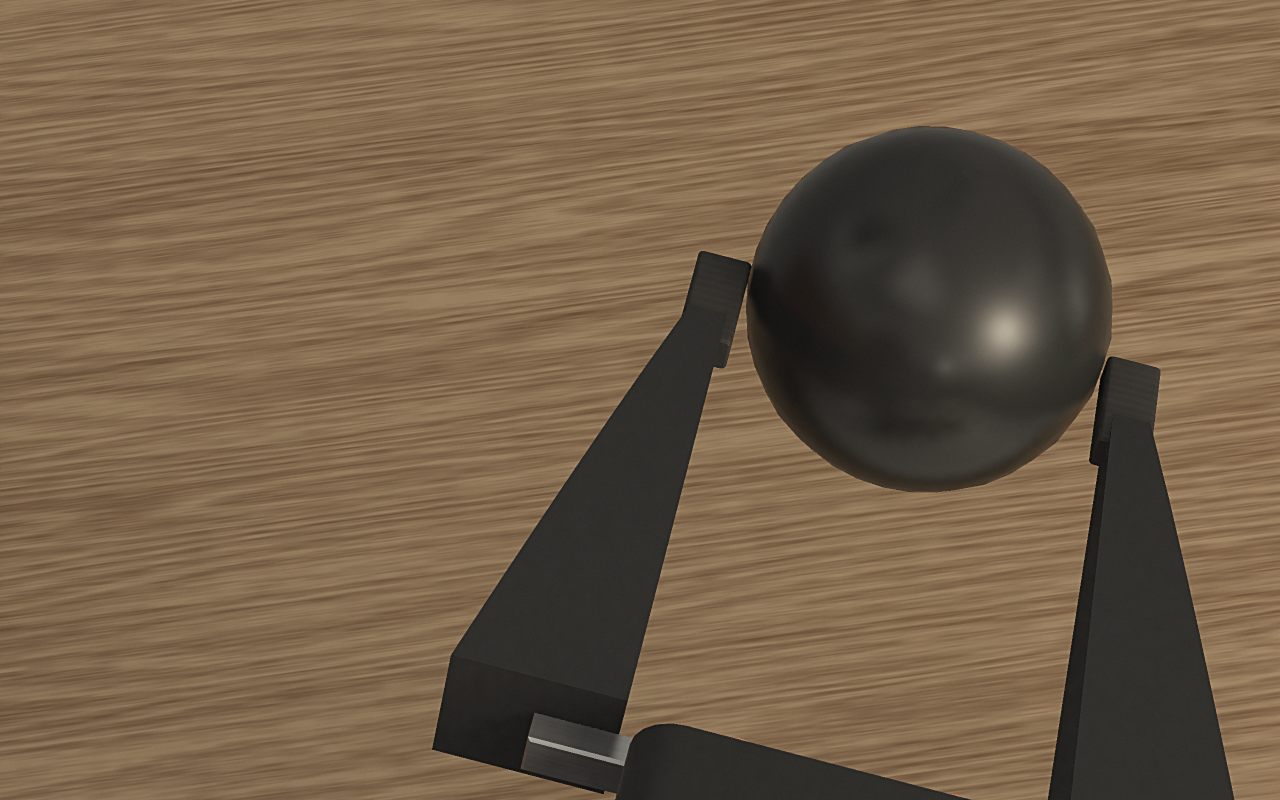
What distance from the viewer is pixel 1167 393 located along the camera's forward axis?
234.7cm

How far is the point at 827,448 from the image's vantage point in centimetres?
62.2

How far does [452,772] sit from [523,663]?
1.646 metres

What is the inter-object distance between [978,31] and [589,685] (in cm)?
211.4

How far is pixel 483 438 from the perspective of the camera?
7.760ft

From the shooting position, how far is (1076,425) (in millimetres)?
2333

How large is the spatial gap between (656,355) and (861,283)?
3.8cm

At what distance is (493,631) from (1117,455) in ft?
0.414

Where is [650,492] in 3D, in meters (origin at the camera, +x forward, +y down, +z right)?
(0.577, 0.015, 0.002)

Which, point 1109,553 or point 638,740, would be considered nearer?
point 638,740

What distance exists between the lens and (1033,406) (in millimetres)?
610

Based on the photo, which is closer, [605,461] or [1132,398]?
[605,461]

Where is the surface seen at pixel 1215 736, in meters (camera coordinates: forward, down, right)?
(0.558, 0.054, 0.093)

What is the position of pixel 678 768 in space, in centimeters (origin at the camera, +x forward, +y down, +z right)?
(52.5, 5.6, 0.6)

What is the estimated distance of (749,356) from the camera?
2399 mm

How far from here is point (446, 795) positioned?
2.161 m

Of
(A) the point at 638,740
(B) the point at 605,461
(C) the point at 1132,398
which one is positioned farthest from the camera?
(C) the point at 1132,398

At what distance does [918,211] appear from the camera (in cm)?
60.4

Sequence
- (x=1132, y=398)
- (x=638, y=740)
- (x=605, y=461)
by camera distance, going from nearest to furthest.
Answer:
(x=638, y=740)
(x=605, y=461)
(x=1132, y=398)

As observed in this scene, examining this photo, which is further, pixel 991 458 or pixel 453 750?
pixel 991 458

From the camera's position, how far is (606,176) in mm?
2534

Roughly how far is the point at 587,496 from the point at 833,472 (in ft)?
5.750

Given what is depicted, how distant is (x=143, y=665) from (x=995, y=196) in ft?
5.581
